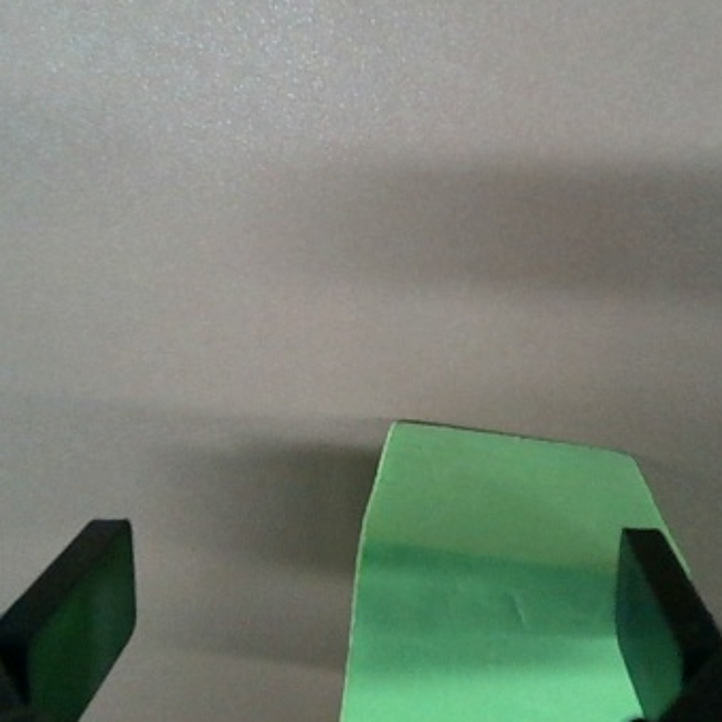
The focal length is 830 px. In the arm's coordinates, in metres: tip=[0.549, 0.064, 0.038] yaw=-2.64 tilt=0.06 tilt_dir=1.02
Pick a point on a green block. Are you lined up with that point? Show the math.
Green block: pixel (486, 588)
Going straight down, the gripper lands at: (376, 568)
Offset right in the picture ~ 0.022 m
Offset up in the picture ~ 0.004 m
Picture right, in the arm's axes = (cos(yaw), sin(yaw)) = (cos(-2.64), sin(-2.64)) = (-0.877, -0.481)
Picture up, in the arm's axes = (-sin(yaw), cos(yaw)) = (0.481, -0.877)
Move = offset right * picture right + offset up * picture up = 0.022 * (-0.877, -0.481) + 0.004 * (0.481, -0.877) = (-0.017, -0.014) m
New position = tip + move = (0.549, 0.064) + (-0.017, -0.014) = (0.532, 0.050) m
Length of the move = sqrt((-0.017)**2 + (-0.014)**2) = 0.022 m
Lined up (within 0.02 m)? 0.022 >= 0.02, so no
